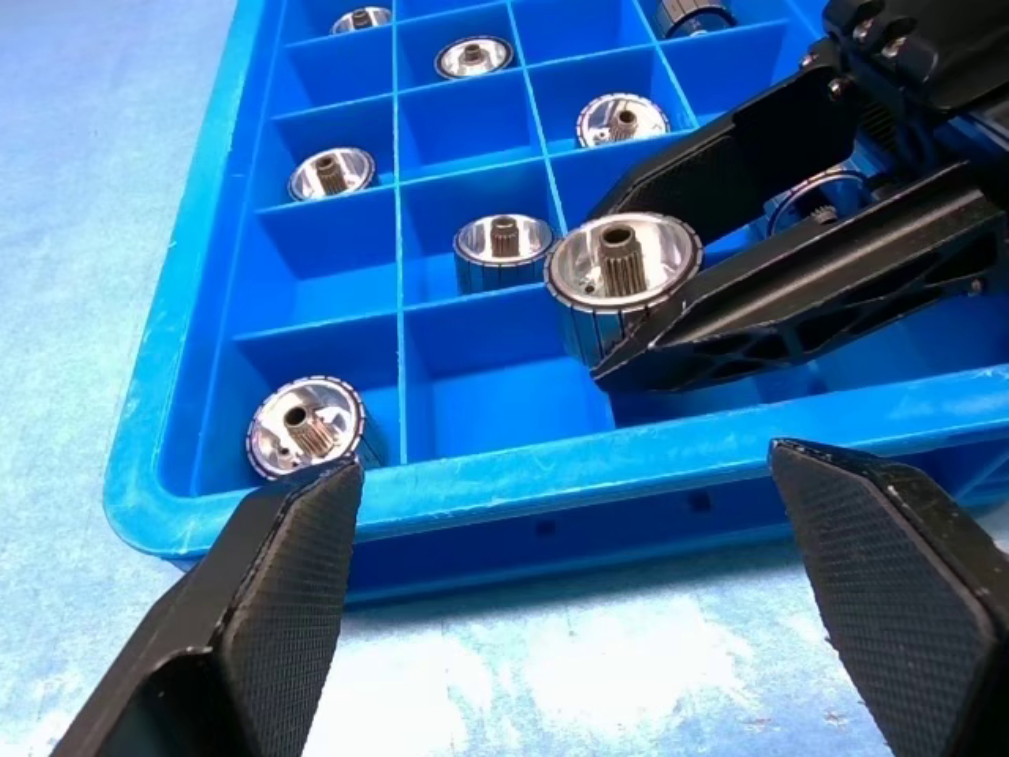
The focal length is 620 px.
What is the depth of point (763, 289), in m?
0.12
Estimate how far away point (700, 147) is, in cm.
14.9
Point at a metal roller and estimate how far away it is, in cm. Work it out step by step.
Position in the image: (621, 264)
Endpoints: (561, 318), (671, 217)
Apparent span = √((671 - 561)² + (318 - 217)²) = 149 px
Actual span ≈ 3.3 cm
Depth = focal length × actual span / apparent span = 620 × 3.3 / 149 = 13.7 cm
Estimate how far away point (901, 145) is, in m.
0.13
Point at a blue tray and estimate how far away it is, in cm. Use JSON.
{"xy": [521, 473], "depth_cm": 11.9}
